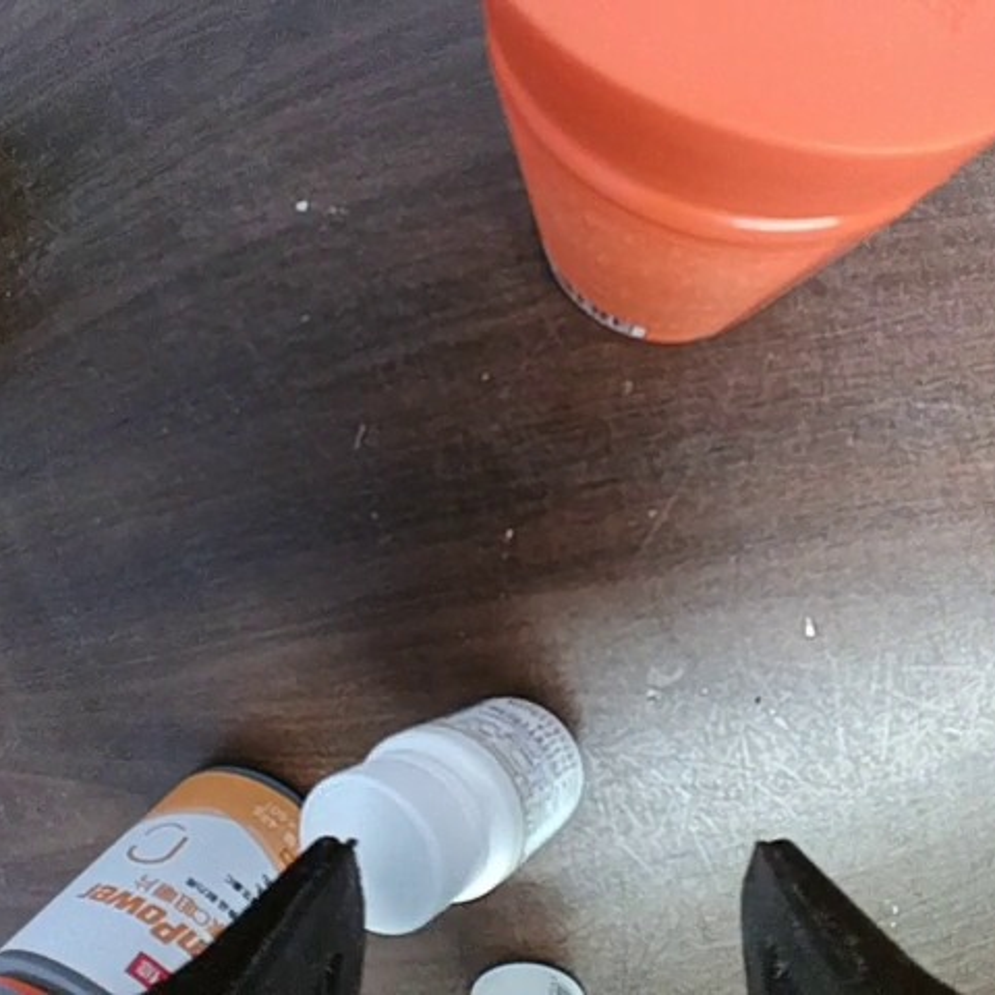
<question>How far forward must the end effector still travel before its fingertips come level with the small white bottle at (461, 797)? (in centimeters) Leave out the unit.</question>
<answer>1.2</answer>
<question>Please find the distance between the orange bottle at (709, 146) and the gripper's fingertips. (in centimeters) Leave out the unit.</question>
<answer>9.4</answer>
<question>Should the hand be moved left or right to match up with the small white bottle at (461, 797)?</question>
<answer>left</answer>
